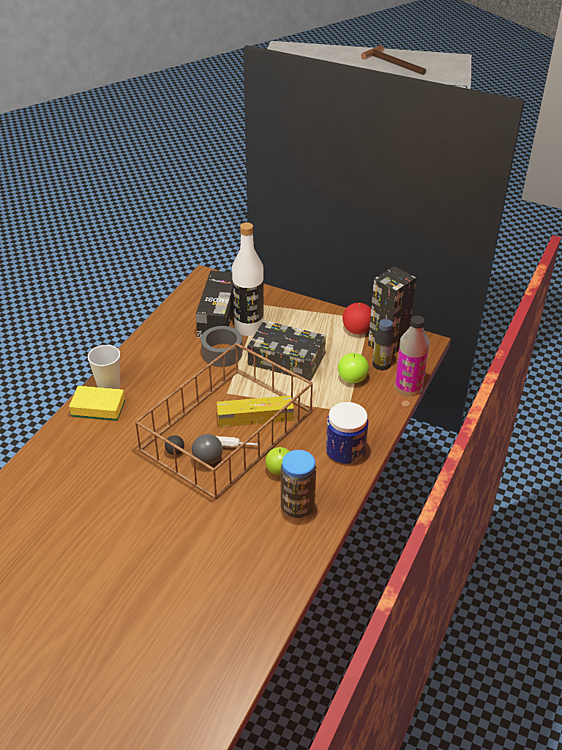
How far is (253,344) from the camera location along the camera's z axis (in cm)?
213.8

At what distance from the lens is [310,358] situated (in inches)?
82.71

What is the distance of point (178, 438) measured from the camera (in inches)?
76.19

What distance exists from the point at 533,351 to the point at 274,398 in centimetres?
148.4

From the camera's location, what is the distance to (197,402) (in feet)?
6.782

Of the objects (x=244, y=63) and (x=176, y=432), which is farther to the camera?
(x=244, y=63)

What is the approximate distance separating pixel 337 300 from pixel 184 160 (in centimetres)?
176.6

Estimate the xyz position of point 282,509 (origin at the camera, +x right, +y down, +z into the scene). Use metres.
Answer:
(0.004, 0.275, 1.828)

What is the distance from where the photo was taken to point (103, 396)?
204.2 cm

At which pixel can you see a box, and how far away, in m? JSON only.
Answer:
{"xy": [253, 411], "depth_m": 2.000}

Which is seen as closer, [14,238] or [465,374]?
[465,374]

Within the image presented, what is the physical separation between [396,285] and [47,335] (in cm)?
162.0

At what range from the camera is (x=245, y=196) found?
13.042 ft

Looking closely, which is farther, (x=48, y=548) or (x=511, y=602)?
(x=511, y=602)

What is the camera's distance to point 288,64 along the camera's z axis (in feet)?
7.698

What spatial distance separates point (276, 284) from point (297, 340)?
2.365ft

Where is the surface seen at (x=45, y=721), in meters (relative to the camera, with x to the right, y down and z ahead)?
(-0.396, 0.582, 1.498)

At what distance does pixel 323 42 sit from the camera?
529.9cm
